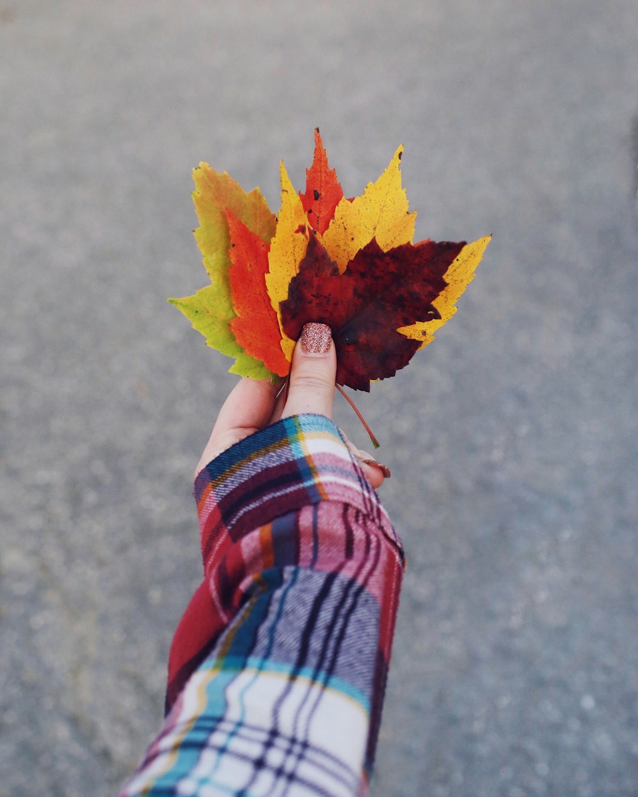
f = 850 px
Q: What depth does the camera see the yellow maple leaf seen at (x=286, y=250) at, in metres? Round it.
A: roughly 0.44 m
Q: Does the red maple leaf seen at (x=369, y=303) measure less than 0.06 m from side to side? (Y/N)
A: N
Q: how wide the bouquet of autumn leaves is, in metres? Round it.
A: roughly 0.14 m
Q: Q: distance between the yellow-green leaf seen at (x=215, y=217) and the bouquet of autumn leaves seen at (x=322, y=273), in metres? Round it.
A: roughly 0.06 m
